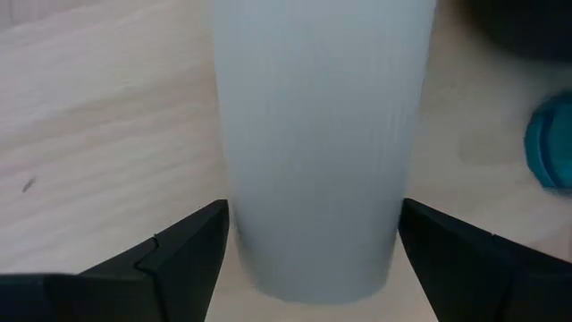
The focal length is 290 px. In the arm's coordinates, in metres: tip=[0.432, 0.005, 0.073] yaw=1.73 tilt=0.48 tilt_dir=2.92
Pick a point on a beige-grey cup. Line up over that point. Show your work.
Beige-grey cup: at (313, 134)
Going straight down, the gripper lands at: (315, 214)
Offset right in the image ≈ -0.008 m
Offset up in the image ≈ 0.025 m
Image right, in the arm's axes = (cos(yaw), sin(yaw)) = (cos(1.73), sin(1.73)) = (-0.159, 0.987)
Image up, in the arm's axes = (-sin(yaw), cos(yaw)) = (-0.987, -0.159)
Move = offset right × image right + offset up × image up = -0.008 × (-0.159, 0.987) + 0.025 × (-0.987, -0.159) = (-0.023, -0.012) m
Target = tip + move = (0.432, 0.005) + (-0.023, -0.012) = (0.409, -0.007) m
Distance to move = √((-0.023)² + (-0.012)²) = 0.026 m
Already lined up (within 0.02 m)? 0.026 ≥ 0.02, so no
